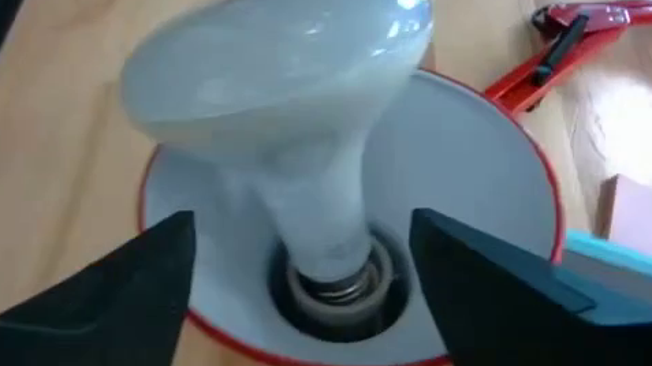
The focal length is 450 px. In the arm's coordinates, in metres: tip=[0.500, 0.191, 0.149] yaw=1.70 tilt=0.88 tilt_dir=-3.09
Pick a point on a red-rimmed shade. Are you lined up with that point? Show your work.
Red-rimmed shade: pixel (483, 171)
Spot straight below the gripper: (271, 328)
Offset right in the picture ≈ 0.061 m
Offset up in the picture ≈ 0.031 m
Picture right, in the arm's axes = (cos(yaw), sin(yaw)) = (cos(1.70), sin(1.70)) = (-0.129, 0.992)
Picture up, in the arm's axes = (-sin(yaw), cos(yaw)) = (-0.992, -0.129)
Move = offset right * picture right + offset up * picture up = 0.061 * (-0.129, 0.992) + 0.031 * (-0.992, -0.129) = (-0.039, 0.057) m
Goal = tip + move = (0.500, 0.191) + (-0.039, 0.057) = (0.461, 0.248) m
Distance to move = sqrt((-0.039)^2 + 0.057^2) = 0.069 m
Lined up (within 0.02 m)? 0.069 >= 0.02, so no
